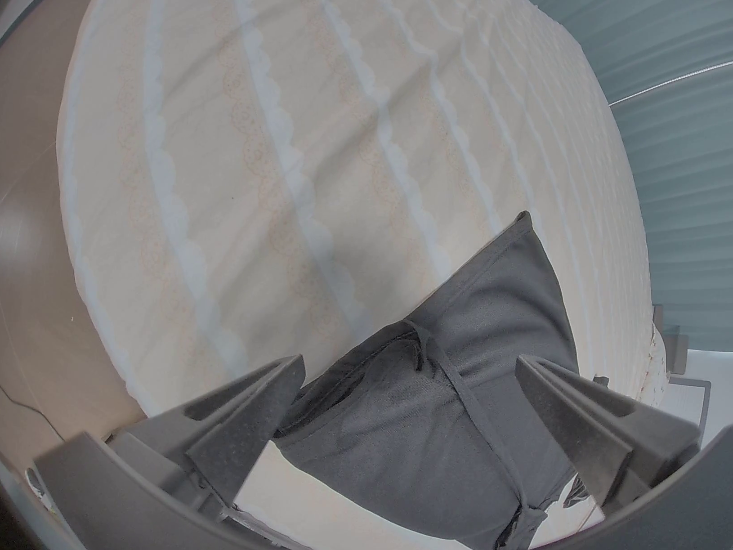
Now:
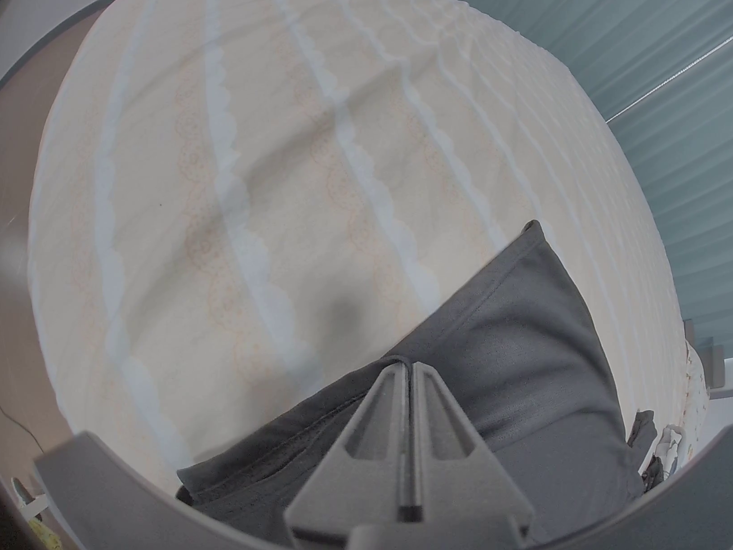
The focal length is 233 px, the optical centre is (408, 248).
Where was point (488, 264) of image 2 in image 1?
[487, 246]
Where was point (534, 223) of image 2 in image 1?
[525, 214]
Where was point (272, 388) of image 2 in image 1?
[337, 337]
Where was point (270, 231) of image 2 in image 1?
[332, 220]
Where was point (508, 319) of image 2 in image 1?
[497, 289]
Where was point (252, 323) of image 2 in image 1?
[323, 291]
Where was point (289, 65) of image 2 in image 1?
[330, 56]
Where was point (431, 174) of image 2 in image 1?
[450, 170]
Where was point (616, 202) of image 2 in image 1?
[603, 191]
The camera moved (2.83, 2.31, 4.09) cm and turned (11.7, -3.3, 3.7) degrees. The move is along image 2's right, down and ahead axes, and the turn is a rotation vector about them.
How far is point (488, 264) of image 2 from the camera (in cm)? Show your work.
Same point in image 1: (487, 246)
Lens distortion: small
Corrected for the turn = (487, 246) rotated by (-11.7, 3.3, -3.7) degrees = (505, 289)
Shift in y = 289 - 264 = 25 px
Pixels from centre = 289 - 248 = 41 px
Depth = (focal length * move down - pixels from centre * move ahead) / shift = (233 * 2.31 - 41 * 4.09) / 25 = (538.23 - 167.69) / 25 = 370.54 / 25 = 14.8 cm
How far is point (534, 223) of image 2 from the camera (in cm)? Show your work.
Same point in image 1: (525, 214)
Lens distortion: too large to triangulate
Depth ≈ 18.6 cm
